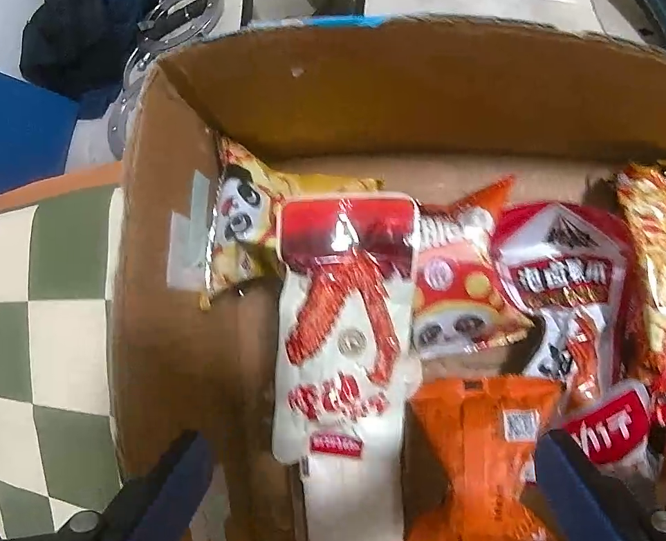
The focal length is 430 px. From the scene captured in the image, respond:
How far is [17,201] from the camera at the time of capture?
0.280 metres

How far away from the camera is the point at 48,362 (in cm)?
25.1

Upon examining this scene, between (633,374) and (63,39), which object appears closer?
(633,374)

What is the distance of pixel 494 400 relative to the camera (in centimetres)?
18.3

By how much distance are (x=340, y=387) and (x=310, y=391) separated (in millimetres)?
13

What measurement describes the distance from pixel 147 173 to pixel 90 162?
58.1 centimetres

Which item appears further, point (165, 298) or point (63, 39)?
point (63, 39)

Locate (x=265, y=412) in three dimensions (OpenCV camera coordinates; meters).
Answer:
(-0.038, 0.077, 0.221)

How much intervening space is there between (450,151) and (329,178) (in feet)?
0.227

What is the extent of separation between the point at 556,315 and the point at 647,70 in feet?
0.442

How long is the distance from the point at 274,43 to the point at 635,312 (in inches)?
8.33

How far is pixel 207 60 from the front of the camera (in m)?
0.143

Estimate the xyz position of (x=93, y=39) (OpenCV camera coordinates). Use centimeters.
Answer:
(-40.6, -39.5, 55.2)

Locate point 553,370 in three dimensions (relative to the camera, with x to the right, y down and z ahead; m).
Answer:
(0.117, 0.052, 0.199)

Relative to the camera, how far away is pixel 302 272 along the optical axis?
0.175 metres

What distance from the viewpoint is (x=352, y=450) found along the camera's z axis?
179 millimetres

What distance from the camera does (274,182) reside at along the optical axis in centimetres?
20.6

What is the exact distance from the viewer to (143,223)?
0.144 m

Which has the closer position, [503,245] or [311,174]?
[503,245]

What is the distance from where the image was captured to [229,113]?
181mm

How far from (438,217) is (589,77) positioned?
0.302ft
